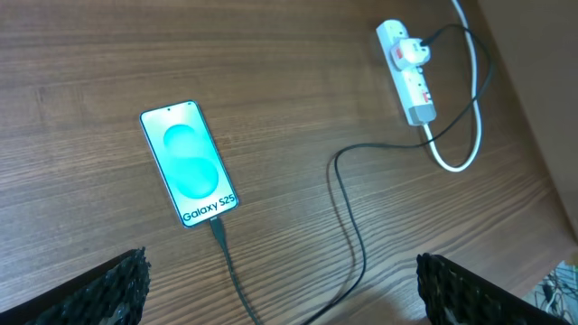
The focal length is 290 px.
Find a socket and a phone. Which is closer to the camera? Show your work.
Socket: pixel (408, 77), depth ≈ 52.9 cm
Phone: pixel (191, 167), depth ≈ 34.7 cm
Comparison: 34.7 < 52.9
Closer: phone
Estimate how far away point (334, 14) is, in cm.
52.2
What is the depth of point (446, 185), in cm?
54.1
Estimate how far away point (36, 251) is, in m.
0.276
